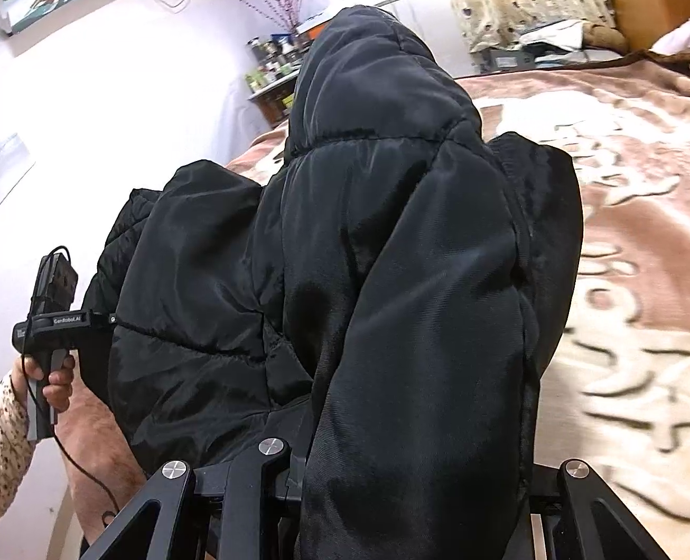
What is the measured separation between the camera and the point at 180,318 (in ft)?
0.57

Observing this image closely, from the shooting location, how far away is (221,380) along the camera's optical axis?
0.16 metres

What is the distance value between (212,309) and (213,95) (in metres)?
2.04

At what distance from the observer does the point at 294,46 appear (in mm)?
1786

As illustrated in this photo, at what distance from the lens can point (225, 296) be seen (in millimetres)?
174

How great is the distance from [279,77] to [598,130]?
1979 millimetres

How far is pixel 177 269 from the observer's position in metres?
0.18

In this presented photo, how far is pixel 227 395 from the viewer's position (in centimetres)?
15.7

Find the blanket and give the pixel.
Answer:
(664,318)

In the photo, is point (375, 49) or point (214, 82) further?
point (214, 82)

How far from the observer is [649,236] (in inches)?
10.07

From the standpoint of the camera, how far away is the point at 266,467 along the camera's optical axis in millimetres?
66

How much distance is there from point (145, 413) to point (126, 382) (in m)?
0.02

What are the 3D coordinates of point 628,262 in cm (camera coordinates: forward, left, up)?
(25.5, -30.3, 2.6)

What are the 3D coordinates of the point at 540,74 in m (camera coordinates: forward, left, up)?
(0.713, -0.563, 0.638)

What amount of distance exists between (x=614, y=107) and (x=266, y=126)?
2023mm

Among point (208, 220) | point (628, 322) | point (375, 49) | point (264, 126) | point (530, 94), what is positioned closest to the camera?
point (375, 49)

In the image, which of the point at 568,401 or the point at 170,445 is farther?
the point at 568,401
